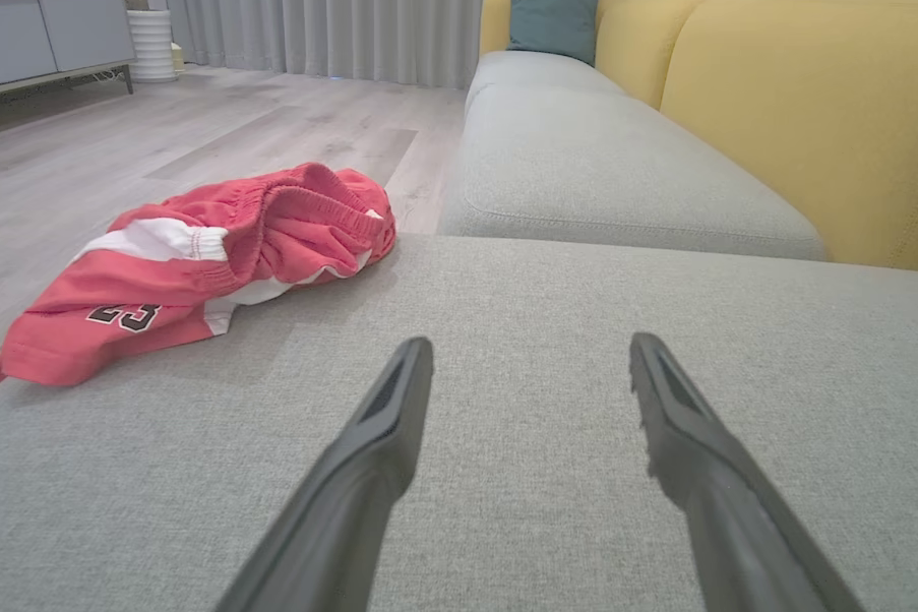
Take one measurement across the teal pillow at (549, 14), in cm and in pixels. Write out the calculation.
Actual size: about 42.8 cm
Edges: (512, 11), (595, 18)
Apparent size = sqrt((595 - 512)^2 + (18 - 11)^2) = 83 px
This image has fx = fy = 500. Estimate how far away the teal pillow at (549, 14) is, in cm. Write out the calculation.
Distance from the camera = focal length * actual size / apparent size = 500 * 42.8 / 83 = 257.8 cm
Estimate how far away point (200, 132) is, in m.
1.982
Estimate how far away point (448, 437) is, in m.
0.253
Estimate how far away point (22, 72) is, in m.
1.802
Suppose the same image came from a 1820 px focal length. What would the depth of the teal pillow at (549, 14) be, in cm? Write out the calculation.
Distance from the camera = focal length * actual size / apparent size = 1820 * 42.8 / 83 = 938.5 cm
